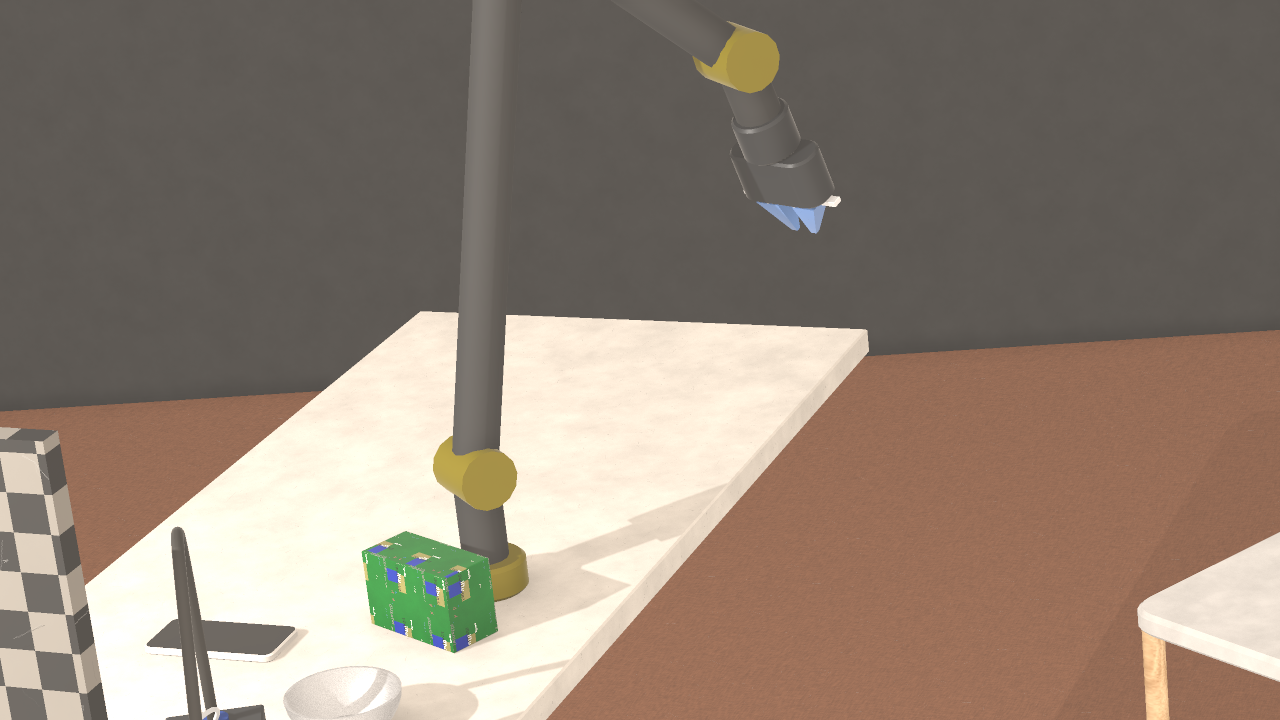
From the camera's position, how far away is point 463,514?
132.82 inches

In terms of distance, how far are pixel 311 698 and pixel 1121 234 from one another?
3388 mm

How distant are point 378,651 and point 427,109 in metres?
3.12

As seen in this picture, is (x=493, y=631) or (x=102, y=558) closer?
(x=493, y=631)

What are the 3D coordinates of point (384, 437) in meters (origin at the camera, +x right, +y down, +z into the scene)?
(-0.286, 0.087, 3.838)

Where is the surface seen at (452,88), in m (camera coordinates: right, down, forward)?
(-0.345, -0.500, 6.310)

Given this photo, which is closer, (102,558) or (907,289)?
(102,558)

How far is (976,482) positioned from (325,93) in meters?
1.45

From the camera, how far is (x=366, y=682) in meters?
3.18

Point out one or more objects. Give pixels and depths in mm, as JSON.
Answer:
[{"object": "phone", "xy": [228, 640], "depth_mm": 3347}]

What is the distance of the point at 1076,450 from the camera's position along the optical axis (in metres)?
5.89

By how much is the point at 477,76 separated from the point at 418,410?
0.74 metres

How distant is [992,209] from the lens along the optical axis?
630.0 centimetres

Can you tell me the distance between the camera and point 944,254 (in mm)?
6340

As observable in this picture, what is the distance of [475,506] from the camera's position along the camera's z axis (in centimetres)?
334.9

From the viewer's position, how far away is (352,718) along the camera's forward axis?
3084mm

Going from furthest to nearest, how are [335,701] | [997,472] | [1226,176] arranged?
[1226,176]
[997,472]
[335,701]

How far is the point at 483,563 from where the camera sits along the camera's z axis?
3.29 metres
